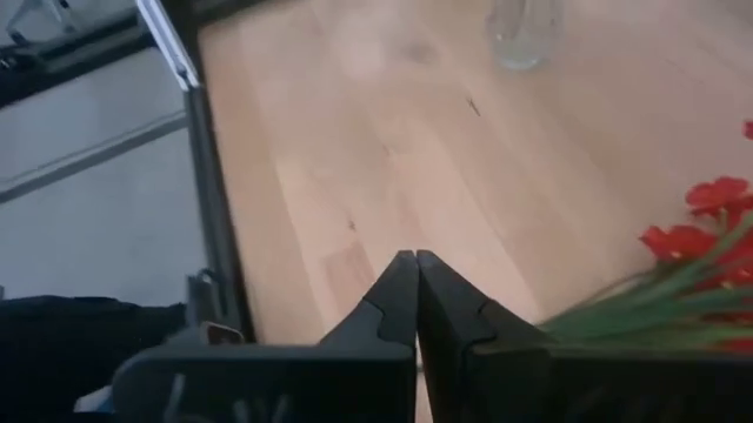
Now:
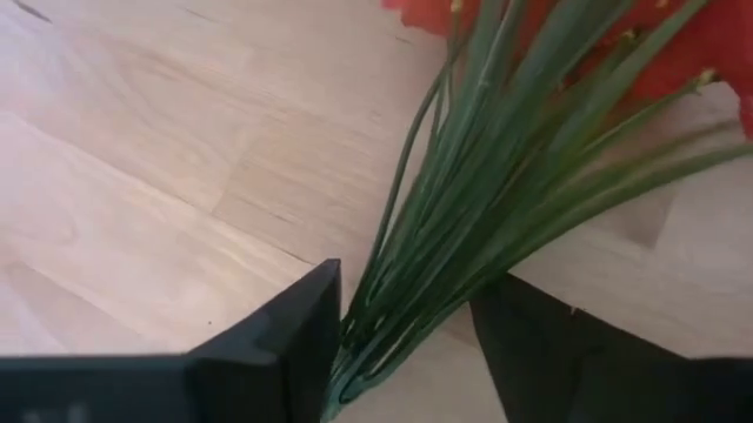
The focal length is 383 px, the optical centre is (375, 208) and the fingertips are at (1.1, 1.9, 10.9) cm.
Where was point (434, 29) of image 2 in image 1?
[655, 251]
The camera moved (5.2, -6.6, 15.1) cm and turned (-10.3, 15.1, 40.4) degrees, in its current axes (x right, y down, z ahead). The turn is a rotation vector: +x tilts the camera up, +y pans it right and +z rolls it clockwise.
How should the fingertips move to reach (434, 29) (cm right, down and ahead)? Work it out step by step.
In image 1: (655, 251)
Lens distortion: too large to triangulate
Depth ≈ 12.3 cm
Right of the camera = (x - centre x) · depth / focal length = (434 - 375) · 12.3 / 383 = 1.9 cm
Down from the camera = (y - centre y) · depth / focal length = (29 - 208) · 12.3 / 383 = -5.7 cm
Offset = (right, down, depth) - fingertips = (1.9, -5.7, 12.3) - (1.1, 1.9, 10.9) = (0.8, -7.6, 1.4) cm
Between the fingers? no
